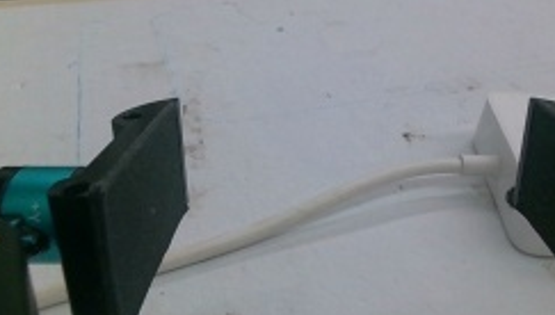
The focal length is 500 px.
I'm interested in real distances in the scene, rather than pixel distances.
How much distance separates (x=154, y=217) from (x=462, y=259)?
0.514 ft

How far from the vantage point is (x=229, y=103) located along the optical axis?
29.7cm

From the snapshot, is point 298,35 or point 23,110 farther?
point 298,35

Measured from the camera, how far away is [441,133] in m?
0.275

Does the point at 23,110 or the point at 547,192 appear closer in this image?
the point at 547,192

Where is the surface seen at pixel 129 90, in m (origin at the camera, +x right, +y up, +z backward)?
(-0.091, 0.042, -0.309)

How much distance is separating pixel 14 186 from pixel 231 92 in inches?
9.13

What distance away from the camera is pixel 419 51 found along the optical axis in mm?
356

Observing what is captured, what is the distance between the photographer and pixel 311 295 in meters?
0.192

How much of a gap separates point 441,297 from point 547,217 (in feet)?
0.340

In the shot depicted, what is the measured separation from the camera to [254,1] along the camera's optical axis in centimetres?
42.7

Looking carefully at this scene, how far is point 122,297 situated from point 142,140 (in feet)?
0.082

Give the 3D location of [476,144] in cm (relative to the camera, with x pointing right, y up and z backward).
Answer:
(10.6, 0.7, -25.8)

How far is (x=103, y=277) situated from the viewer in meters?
0.072

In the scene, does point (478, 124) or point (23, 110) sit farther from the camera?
point (23, 110)

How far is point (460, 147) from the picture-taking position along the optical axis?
0.265 m

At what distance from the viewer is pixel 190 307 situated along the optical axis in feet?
0.619

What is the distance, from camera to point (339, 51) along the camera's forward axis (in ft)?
1.160

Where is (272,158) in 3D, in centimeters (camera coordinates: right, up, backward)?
(-0.2, 0.0, -25.8)

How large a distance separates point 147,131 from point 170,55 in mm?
272

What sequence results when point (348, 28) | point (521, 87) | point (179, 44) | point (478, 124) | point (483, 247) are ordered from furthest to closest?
point (348, 28) → point (179, 44) → point (521, 87) → point (478, 124) → point (483, 247)

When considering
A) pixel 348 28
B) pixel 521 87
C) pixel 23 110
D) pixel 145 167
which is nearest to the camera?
pixel 145 167
